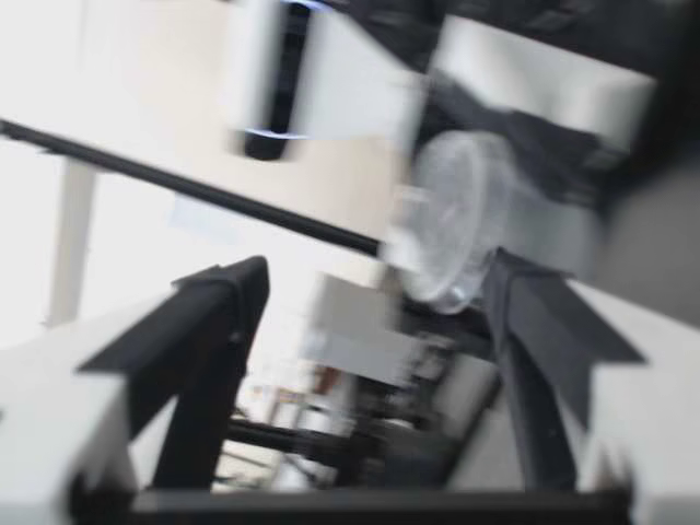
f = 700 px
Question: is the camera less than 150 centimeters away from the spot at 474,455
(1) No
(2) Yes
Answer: 2

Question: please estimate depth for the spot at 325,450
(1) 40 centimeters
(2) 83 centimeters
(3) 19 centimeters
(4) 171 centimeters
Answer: 2

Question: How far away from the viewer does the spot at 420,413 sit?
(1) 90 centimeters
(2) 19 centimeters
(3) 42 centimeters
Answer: 1

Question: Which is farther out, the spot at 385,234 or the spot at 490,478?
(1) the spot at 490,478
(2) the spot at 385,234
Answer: 2

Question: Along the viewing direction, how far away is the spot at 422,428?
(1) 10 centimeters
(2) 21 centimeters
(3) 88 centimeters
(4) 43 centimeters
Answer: 3

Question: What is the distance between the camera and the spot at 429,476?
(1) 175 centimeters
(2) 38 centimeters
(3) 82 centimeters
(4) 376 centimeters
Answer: 3

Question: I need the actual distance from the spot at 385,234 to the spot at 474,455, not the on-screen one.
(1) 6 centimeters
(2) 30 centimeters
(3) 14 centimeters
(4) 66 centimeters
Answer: 2

